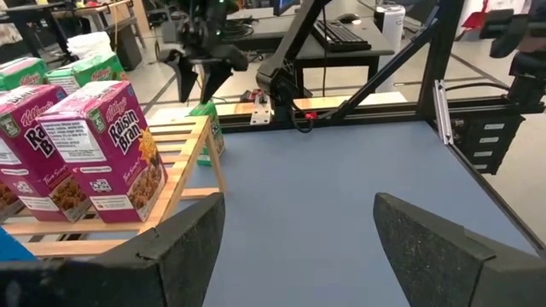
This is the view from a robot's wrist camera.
(1) What lateral offset do the fingertips have to make up to be aligned with the pink cereal box seen at (35, 171)?
Solution: left by 0.223 m
(2) What lateral offset do the fingertips have to make up to be aligned with the green cereal box seen at (99, 67)?
Solution: left by 0.219 m
(3) What lateral offset do the fingertips have to make up to be aligned with the pink Raisin Bran box seen at (95, 126)?
Solution: left by 0.149 m
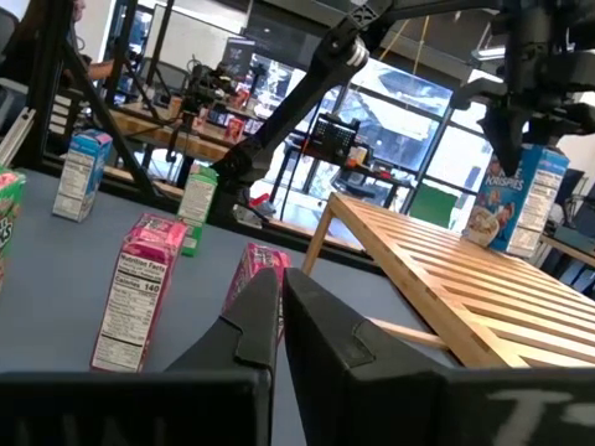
(4) What lateral offset do the fingertips have to make up to be aligned with the pink Raisin Bran box seen at (156, 236)?
Solution: left by 0.080 m
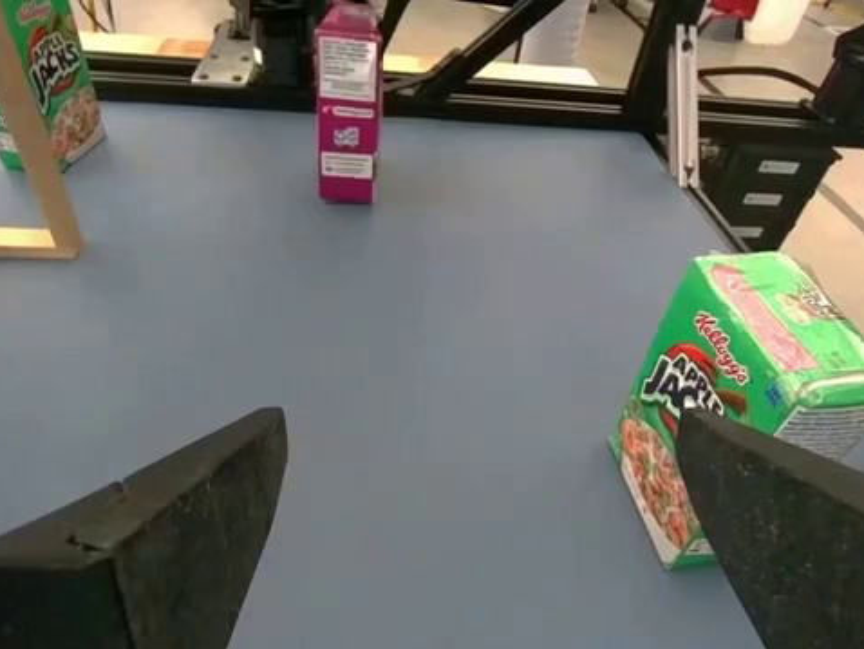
(5) What lateral offset do the fingertips have to make up to be aligned with the pink Raisin Bran box seen at (347, 38)?
Solution: left by 0.064 m
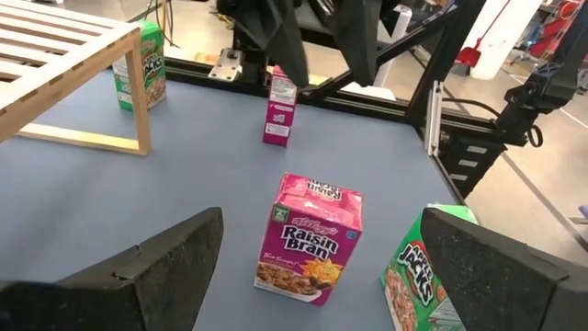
(6) What lateral offset do the fingertips have to make up to be aligned with the green cereal box seen at (419, 302)?
Solution: right by 0.096 m
